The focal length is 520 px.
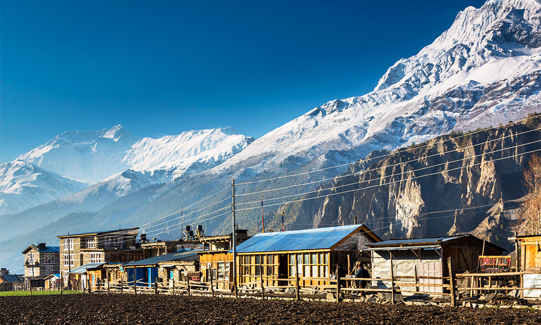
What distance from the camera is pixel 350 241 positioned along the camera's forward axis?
156 feet

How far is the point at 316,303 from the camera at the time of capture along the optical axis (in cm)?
3556

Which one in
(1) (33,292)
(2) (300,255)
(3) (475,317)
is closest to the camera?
(3) (475,317)

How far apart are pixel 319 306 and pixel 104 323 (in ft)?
43.1

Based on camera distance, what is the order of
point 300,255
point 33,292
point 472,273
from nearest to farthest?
point 472,273, point 300,255, point 33,292

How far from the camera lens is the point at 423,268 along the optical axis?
130ft

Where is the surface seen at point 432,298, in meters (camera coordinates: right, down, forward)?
(10.18, 8.54, 32.44)

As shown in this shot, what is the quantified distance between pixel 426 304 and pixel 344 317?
22.4 ft

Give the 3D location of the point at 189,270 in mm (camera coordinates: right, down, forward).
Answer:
(-10024, 13322, 63781)

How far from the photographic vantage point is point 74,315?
3428cm

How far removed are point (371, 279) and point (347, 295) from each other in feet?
13.6

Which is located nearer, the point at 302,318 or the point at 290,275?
the point at 302,318

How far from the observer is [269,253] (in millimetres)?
51031

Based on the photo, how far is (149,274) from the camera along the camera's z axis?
69938 mm

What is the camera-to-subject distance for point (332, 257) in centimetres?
4619

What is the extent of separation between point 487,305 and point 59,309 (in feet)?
98.6

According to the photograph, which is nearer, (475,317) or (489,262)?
(475,317)

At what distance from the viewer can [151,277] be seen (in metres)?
69.2

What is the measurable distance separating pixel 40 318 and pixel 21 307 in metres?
11.4

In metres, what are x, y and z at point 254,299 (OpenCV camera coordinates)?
(-1.29, 10.96, 41.34)

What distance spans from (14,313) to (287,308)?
20.9 m

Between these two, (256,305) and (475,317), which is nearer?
(475,317)

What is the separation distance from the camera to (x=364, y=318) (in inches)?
1035
